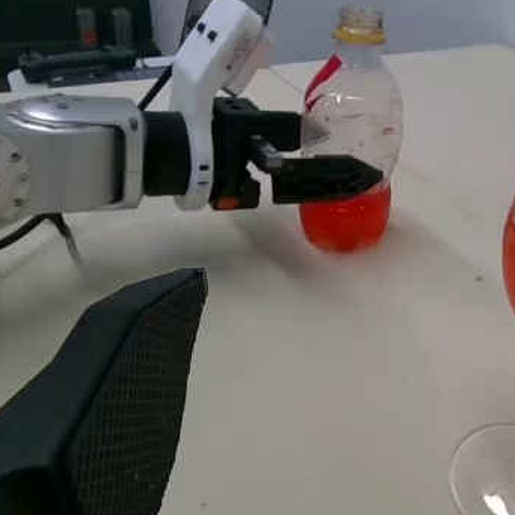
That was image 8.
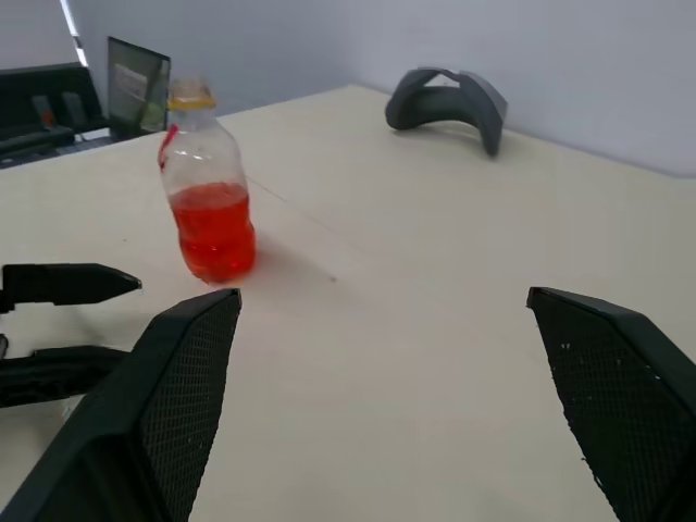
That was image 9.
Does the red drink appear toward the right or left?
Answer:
left
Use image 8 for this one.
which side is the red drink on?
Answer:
right
